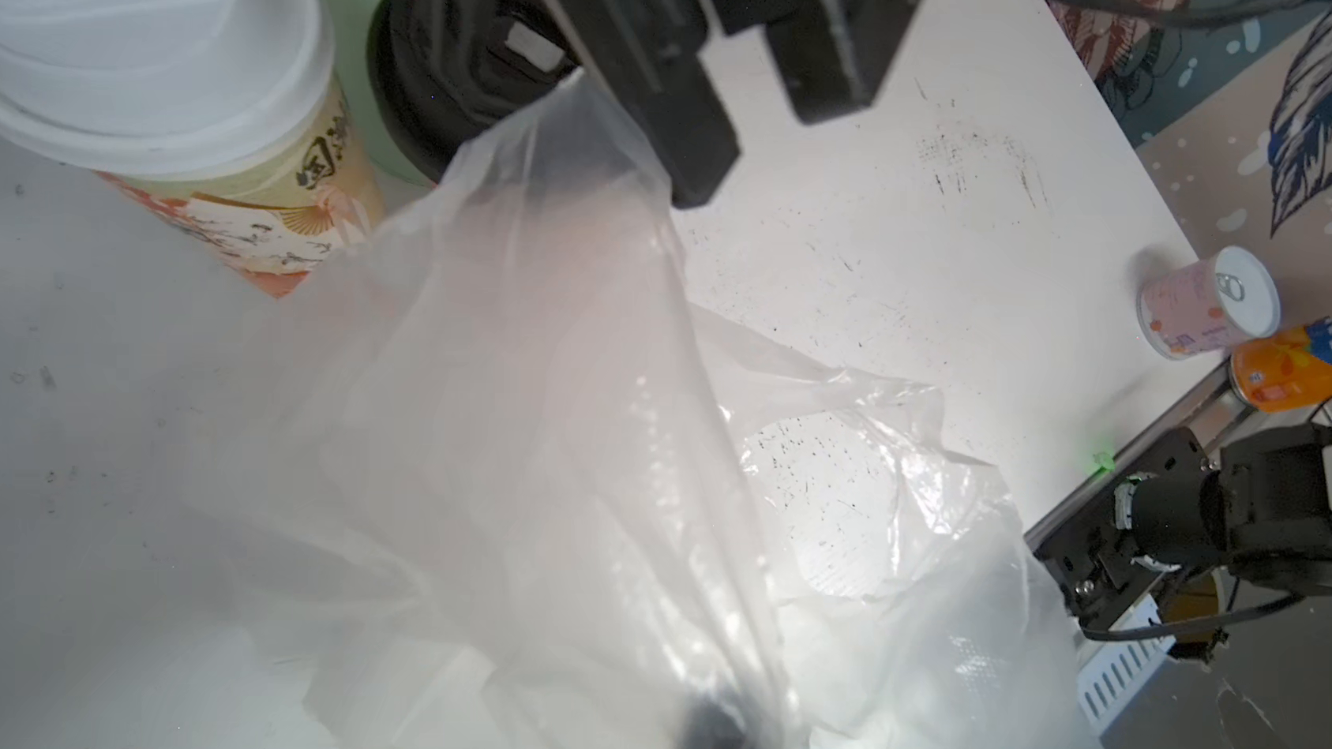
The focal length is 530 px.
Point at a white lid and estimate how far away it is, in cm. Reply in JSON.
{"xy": [1246, 285], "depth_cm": 44.4}
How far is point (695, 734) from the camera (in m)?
0.08
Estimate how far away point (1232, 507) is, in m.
0.34
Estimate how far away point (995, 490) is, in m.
0.39
